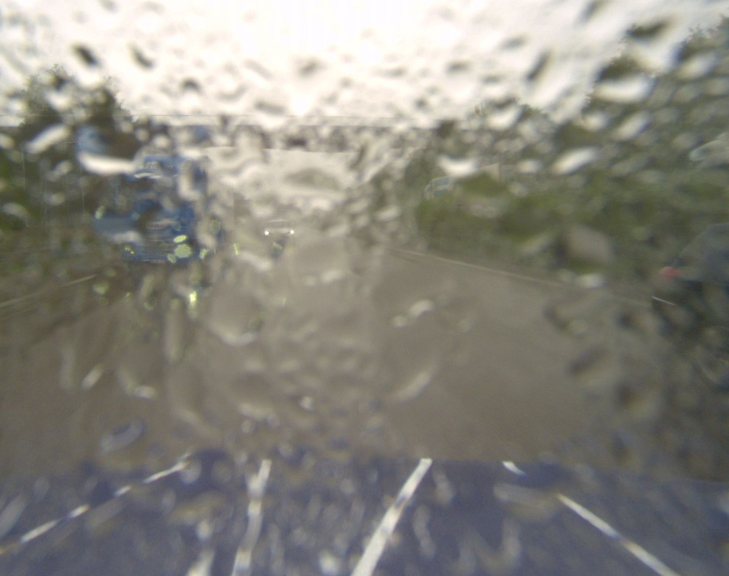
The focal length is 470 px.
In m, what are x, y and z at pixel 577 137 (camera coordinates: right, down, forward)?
(22.46, -16.86, 56.06)

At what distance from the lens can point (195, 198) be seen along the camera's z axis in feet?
45.5

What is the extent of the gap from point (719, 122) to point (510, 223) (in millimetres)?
31193

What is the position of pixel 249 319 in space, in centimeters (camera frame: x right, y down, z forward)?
(-196, 51, 768)

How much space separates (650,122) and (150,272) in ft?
152

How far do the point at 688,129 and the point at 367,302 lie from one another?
38.5 metres

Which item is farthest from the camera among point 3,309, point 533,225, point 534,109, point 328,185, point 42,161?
point 534,109

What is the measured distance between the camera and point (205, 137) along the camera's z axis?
41.2 meters

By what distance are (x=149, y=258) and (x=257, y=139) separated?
34.3m

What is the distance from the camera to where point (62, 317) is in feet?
25.5

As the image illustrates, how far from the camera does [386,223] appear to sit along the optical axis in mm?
32023

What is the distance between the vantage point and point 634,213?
34.2 feet

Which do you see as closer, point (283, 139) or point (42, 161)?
point (42, 161)

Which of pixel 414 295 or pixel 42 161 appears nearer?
pixel 414 295

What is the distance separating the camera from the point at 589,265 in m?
2.52

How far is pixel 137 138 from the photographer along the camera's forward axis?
39.1 meters

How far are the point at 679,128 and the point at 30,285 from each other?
47.1 m

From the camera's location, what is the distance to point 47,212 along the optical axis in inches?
827

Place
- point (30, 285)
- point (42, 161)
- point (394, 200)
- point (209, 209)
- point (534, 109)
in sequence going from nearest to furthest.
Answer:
point (30, 285)
point (209, 209)
point (42, 161)
point (394, 200)
point (534, 109)

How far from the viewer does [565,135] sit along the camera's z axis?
203 ft

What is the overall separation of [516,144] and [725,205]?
59187mm

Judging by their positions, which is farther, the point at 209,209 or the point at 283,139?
the point at 283,139

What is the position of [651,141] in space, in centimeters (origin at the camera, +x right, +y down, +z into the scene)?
(2407, -1306, 4572)
